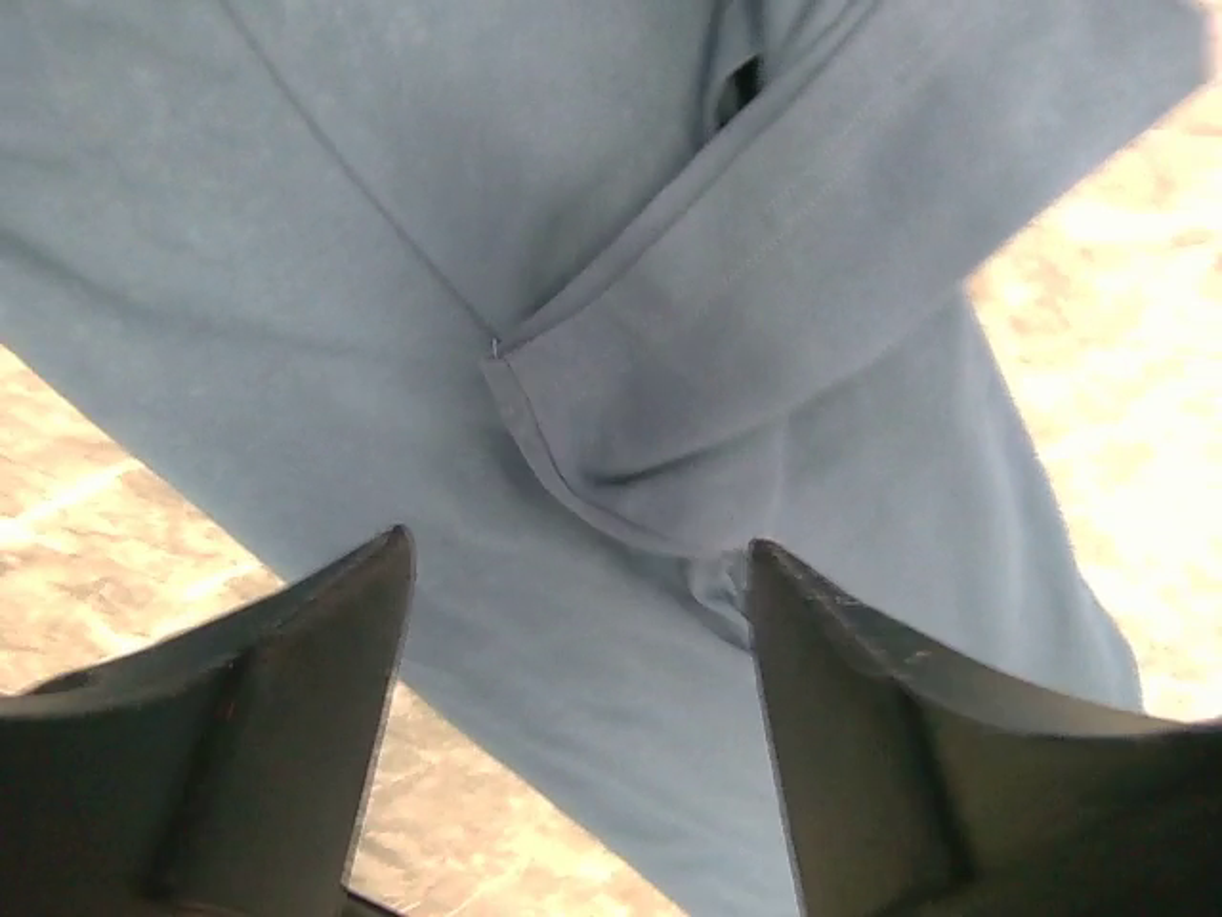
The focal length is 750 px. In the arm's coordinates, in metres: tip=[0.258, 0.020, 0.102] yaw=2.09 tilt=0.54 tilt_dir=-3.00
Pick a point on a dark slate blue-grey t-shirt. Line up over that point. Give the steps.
Dark slate blue-grey t-shirt: at (464, 272)
Going straight down, the gripper lands at: (530, 419)
Error right in the picture: about -0.017 m
Error up in the picture: about 0.043 m
Picture right, in the arm's axes = (cos(yaw), sin(yaw)) = (cos(2.09), sin(2.09)) = (-0.496, 0.868)
Picture up, in the arm's axes = (-sin(yaw), cos(yaw)) = (-0.868, -0.496)
Move = error right * picture right + error up * picture up = -0.017 * (-0.496, 0.868) + 0.043 * (-0.868, -0.496) = (-0.029, -0.036) m
Goal = tip + move = (0.258, 0.020) + (-0.029, -0.036) = (0.229, -0.016) m
Length of the move = sqrt((-0.029)^2 + (-0.036)^2) = 0.046 m
Lined up before the move (within 0.02 m)? 0.046 >= 0.02, so no
